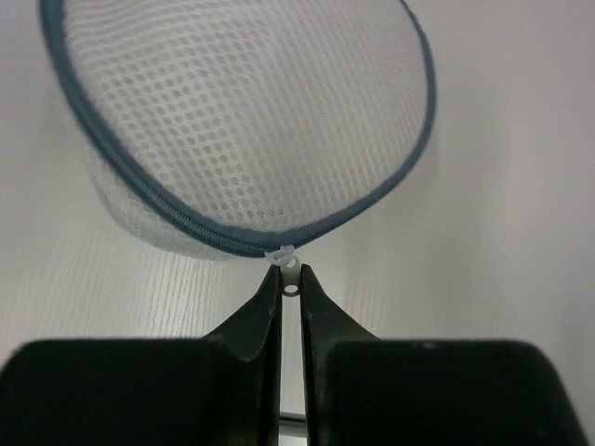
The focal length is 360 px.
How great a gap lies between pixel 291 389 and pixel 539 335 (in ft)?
0.62

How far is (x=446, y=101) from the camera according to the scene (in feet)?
0.95

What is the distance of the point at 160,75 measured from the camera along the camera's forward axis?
12.5 cm

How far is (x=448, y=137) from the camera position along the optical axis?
286 mm

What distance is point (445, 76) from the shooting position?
0.29 m

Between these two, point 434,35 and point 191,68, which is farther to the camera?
point 434,35

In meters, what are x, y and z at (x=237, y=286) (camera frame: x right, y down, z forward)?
(-0.043, 0.047, 0.270)

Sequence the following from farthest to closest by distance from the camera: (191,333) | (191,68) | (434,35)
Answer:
(434,35)
(191,333)
(191,68)

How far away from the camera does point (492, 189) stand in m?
0.28

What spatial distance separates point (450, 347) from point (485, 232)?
0.901 feet

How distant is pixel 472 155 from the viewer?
0.931 ft

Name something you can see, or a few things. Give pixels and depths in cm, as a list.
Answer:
- laundry bag [243,122]: 12.8 cm

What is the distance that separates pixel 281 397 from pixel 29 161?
26.4 cm

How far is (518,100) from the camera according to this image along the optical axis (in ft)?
0.95

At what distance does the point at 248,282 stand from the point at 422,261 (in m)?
0.13

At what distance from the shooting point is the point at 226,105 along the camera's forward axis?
127 mm

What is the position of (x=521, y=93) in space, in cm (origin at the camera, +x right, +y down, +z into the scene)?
(18.2, -10.6, 29.1)

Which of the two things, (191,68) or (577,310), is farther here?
(577,310)
